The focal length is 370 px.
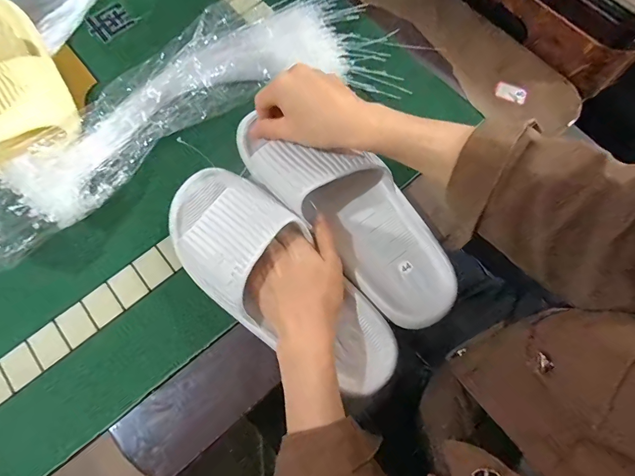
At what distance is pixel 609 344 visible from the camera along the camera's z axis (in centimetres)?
23.9

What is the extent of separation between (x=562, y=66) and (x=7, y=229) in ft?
2.106

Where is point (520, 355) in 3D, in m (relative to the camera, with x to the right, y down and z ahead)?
(0.168, 0.097, 0.306)

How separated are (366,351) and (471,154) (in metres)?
0.198

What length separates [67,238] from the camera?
0.411 metres

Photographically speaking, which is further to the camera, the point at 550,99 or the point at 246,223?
the point at 550,99

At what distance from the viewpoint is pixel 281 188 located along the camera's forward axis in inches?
14.24

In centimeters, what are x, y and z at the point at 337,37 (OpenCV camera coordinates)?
(2.4, -24.4, 45.0)

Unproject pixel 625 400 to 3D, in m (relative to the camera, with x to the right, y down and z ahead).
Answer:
(0.183, 0.096, 0.219)

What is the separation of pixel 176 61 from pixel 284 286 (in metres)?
0.299

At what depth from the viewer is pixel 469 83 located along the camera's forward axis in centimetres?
46.0

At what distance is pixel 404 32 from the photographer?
47.2 centimetres

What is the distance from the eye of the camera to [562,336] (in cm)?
27.5

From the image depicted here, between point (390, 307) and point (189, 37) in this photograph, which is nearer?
point (390, 307)

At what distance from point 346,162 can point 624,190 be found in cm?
21.3

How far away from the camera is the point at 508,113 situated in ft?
1.448

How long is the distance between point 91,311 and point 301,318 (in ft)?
0.747

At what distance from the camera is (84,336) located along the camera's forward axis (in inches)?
14.62

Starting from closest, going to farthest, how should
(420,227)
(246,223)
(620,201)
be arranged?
(620,201)
(246,223)
(420,227)

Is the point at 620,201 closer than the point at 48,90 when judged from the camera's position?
Yes

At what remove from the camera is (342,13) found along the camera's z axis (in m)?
0.466

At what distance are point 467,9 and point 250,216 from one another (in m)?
0.417

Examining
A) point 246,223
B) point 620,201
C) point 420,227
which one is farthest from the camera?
point 420,227
